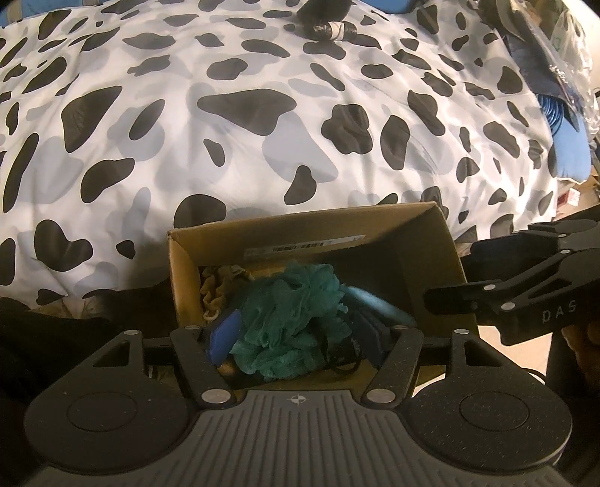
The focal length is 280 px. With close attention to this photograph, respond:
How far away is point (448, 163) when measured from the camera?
1.096 feet

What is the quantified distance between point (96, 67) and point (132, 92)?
103 mm

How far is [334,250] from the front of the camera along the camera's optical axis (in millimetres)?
318

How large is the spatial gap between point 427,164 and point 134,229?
0.350 meters

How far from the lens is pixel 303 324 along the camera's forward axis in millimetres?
239

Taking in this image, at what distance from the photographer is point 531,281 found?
0.346 feet

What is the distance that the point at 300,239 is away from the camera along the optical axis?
26.4 centimetres

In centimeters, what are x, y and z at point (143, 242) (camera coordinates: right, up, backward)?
(-15.2, 0.7, -24.4)

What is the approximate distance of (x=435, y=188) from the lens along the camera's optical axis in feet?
1.096

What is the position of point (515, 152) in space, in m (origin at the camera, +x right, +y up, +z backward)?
(0.407, 0.181, -0.377)

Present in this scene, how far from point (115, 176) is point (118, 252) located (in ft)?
0.258

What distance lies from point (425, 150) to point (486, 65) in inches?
15.86

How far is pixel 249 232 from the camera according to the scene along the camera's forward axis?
0.228 meters

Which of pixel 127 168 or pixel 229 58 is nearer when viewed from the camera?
pixel 127 168

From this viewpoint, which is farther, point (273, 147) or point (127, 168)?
point (273, 147)

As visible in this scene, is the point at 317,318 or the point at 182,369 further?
the point at 317,318

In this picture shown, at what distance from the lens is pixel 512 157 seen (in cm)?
37.7

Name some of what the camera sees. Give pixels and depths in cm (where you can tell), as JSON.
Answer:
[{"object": "cardboard box", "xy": [443, 239], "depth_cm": 26.3}, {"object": "teal mesh sponge", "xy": [288, 311]}, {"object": "cow-print duvet", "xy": [262, 112], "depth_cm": 27.5}]
